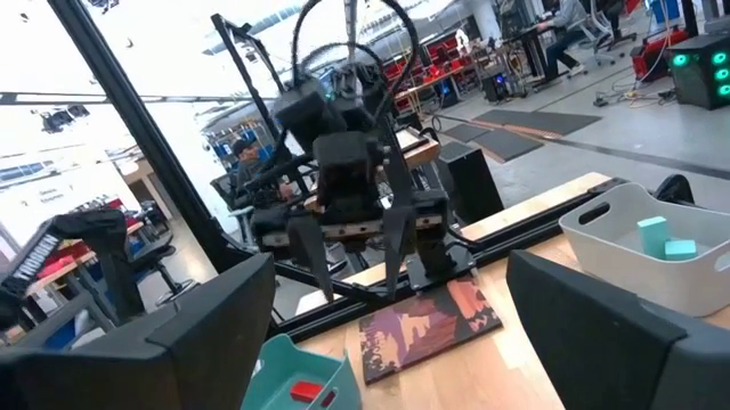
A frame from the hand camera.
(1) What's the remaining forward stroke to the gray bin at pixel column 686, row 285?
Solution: 23.1 centimeters
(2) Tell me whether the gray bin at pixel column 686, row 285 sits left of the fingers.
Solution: nope
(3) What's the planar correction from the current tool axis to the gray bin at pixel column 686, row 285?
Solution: right: 32.6 centimeters / down: 16.0 centimeters
